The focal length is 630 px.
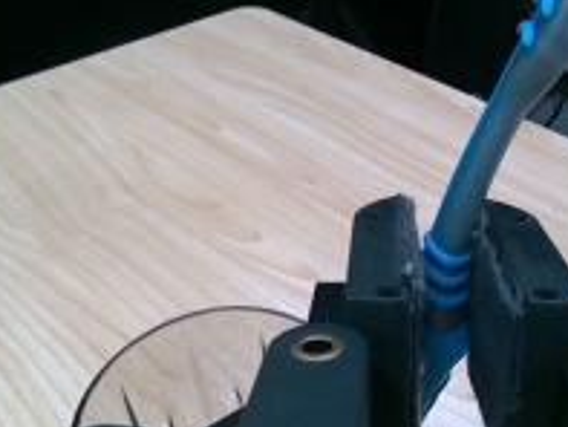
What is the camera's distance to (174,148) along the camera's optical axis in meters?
0.465

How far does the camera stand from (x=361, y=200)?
406 mm

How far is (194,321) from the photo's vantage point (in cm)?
20.0

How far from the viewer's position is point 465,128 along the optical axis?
46.9 centimetres

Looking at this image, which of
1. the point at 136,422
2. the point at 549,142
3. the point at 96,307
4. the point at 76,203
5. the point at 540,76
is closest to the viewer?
the point at 540,76

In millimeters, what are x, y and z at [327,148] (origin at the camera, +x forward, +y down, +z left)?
(456, -47, -33)

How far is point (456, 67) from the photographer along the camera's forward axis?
5.202 feet

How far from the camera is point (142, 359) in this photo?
0.196 meters

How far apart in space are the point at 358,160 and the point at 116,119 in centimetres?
18.9

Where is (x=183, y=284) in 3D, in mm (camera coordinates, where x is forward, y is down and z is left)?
(356, 39, 54)

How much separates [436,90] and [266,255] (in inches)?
9.40

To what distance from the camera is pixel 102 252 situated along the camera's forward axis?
0.381 meters

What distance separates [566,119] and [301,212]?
160.6 centimetres

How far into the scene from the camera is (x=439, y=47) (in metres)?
1.559

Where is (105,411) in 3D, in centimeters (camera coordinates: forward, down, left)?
(18.5, 5.6, 5.0)

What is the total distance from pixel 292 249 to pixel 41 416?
0.502 ft

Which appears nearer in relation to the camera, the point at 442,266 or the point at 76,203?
the point at 442,266

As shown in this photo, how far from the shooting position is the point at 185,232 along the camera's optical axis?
392 mm

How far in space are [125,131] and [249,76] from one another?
11.9cm

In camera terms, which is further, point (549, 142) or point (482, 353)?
point (549, 142)

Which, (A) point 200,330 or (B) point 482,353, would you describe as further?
(A) point 200,330

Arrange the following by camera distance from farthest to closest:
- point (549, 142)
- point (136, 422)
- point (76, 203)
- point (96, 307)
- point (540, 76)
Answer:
1. point (549, 142)
2. point (76, 203)
3. point (96, 307)
4. point (136, 422)
5. point (540, 76)

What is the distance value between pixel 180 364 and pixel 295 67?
15.50 inches
